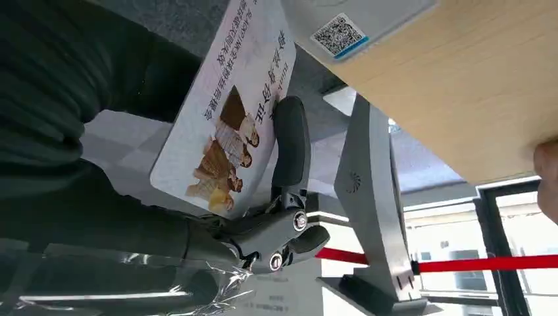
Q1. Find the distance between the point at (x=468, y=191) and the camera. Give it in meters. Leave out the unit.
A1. 2.71

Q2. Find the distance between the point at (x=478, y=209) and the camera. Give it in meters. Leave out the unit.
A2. 2.90

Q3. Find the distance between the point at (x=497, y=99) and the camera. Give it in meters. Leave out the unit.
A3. 0.26

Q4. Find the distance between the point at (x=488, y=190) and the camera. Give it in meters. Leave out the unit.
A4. 2.82

